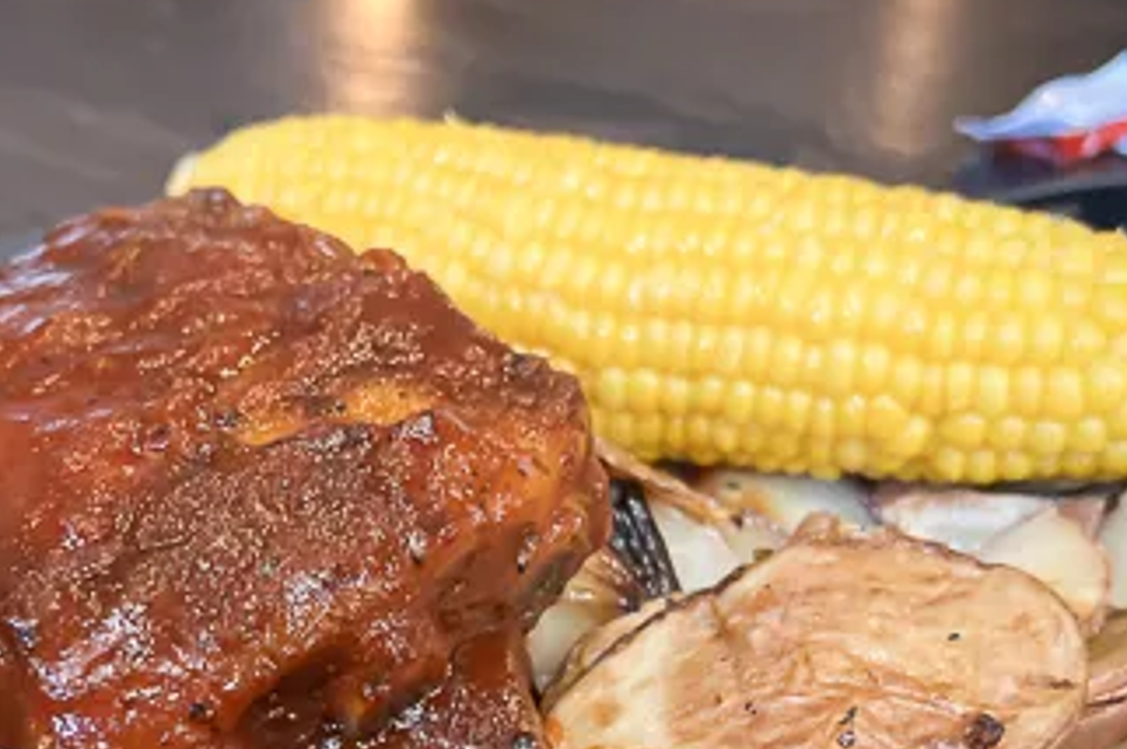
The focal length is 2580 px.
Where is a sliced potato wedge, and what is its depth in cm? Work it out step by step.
Location: (827, 691)
Edges: (554, 740), (1079, 642)
Apparent span = √((1079 - 554)² + (740 - 642)²) = 534 px
True span ≈ 7.2 cm
Distance = focal length × true span / apparent span = 2580 × 7.2 / 534 = 34.8 cm
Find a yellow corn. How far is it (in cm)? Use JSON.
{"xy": [778, 295], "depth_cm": 43.7}
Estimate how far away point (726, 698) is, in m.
0.350
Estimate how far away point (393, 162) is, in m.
0.486
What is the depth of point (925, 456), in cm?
43.6
